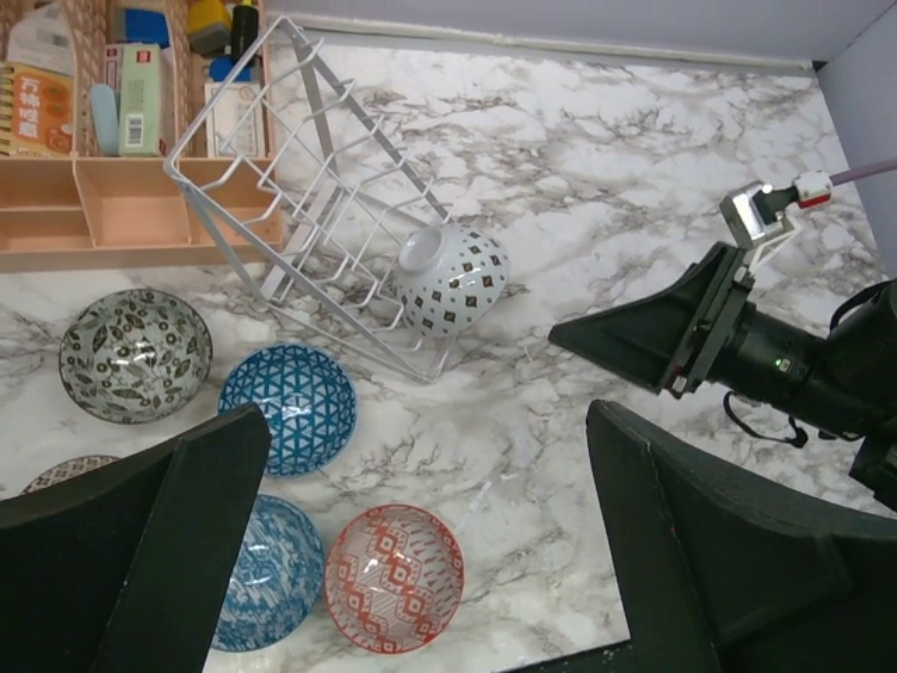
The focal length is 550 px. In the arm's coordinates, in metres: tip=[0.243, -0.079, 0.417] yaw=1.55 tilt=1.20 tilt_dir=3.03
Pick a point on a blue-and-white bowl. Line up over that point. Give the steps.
Blue-and-white bowl: at (300, 386)
Spot straight below the gripper: (343, 491)
Gap right in the image: about -0.046 m
Gap up in the image: about 0.096 m
Image right, in the arm's axes = (cos(yaw), sin(yaw)) = (cos(1.55), sin(1.55)) = (0.021, 1.000)
Image up, in the arm's axes = (-sin(yaw), cos(yaw)) = (-1.000, 0.021)
Move = gap right * image right + gap up * image up = -0.046 * (0.021, 1.000) + 0.096 * (-1.000, 0.021) = (-0.097, -0.044) m
Goal = tip + move = (0.243, -0.079) + (-0.097, -0.044) = (0.146, -0.123) m
Distance to move = sqrt((-0.097)^2 + (-0.044)^2) = 0.107 m
Lined up to begin with (within 0.02 m)? 0.107 >= 0.02, so no
